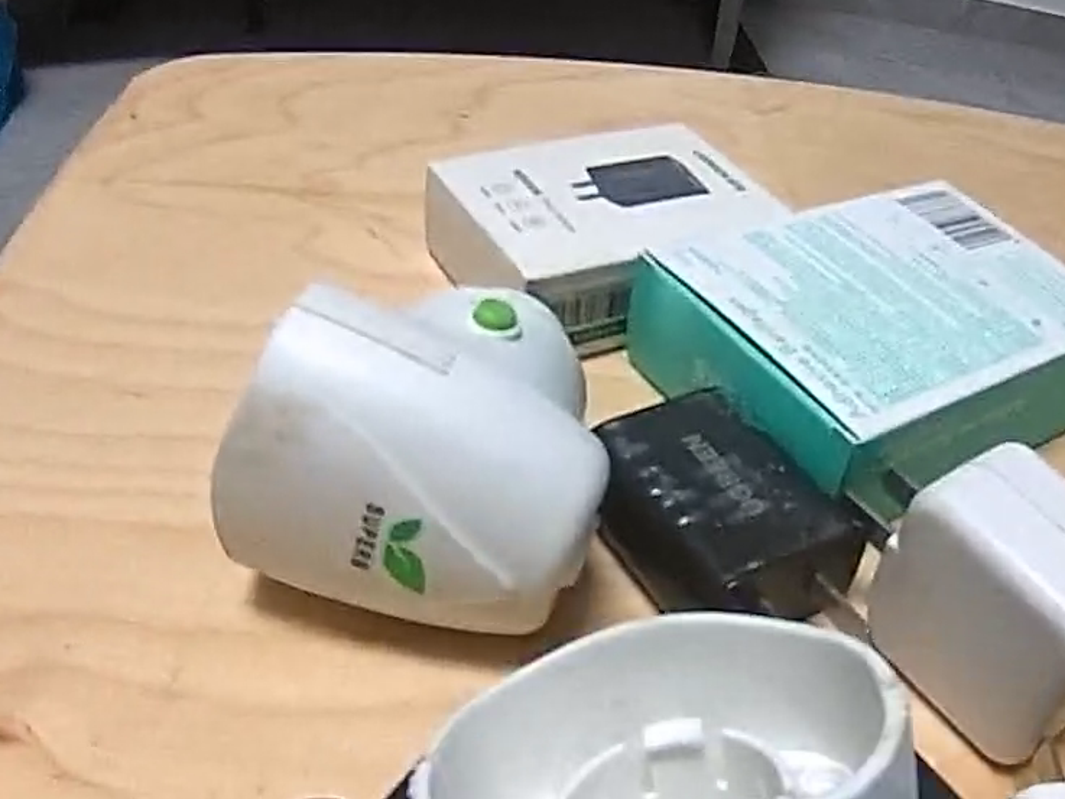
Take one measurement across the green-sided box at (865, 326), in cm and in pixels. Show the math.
Real size: about 8.9 cm
Edge pixels: (719, 237), (1050, 438)
Apparent size = sqrt((1050 - 719)^2 + (438 - 237)^2) = 387 px
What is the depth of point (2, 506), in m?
0.191
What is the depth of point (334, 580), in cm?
16.9
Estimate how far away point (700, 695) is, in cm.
13.7
